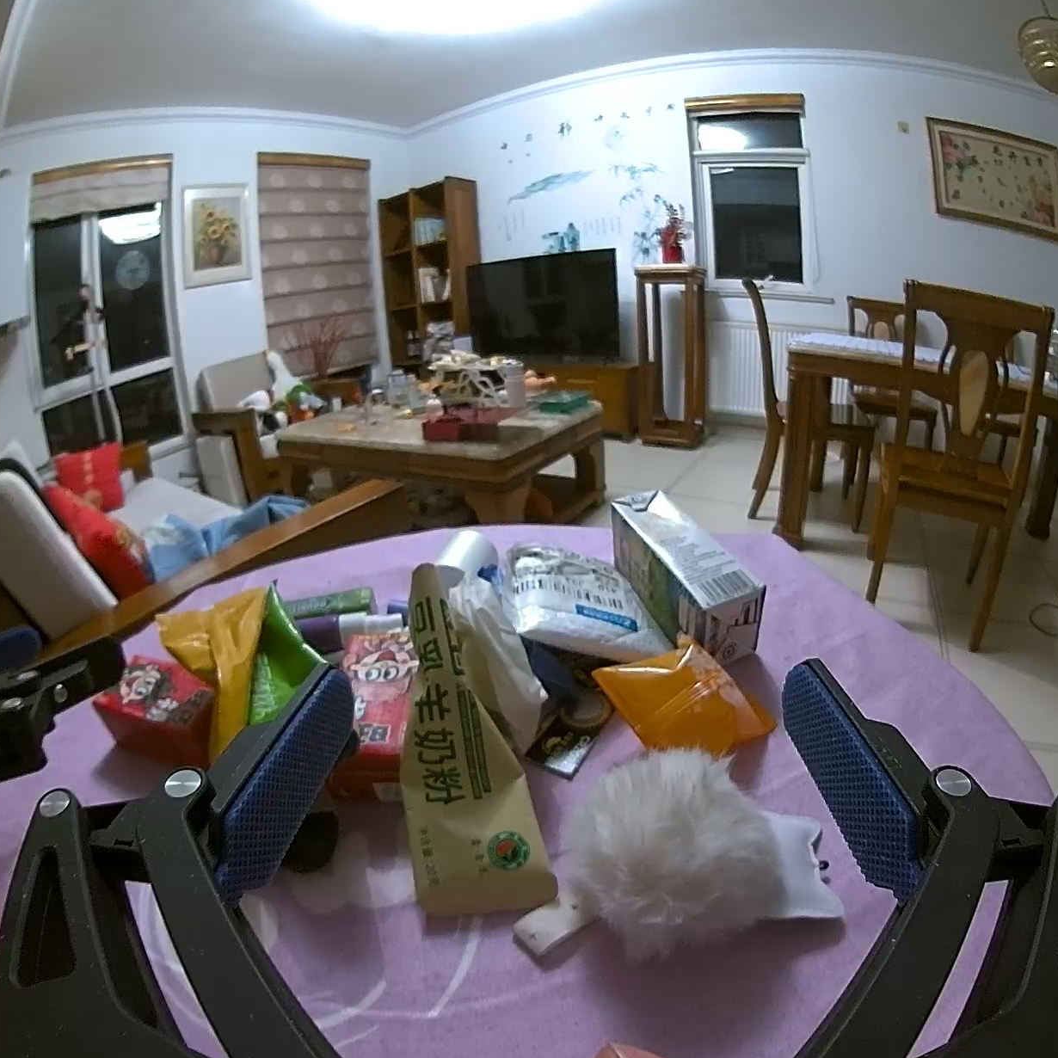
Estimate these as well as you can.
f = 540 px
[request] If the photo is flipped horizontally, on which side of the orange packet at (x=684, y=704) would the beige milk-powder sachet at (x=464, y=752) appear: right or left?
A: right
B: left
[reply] A
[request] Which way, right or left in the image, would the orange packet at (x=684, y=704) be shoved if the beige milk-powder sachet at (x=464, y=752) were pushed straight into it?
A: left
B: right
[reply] B
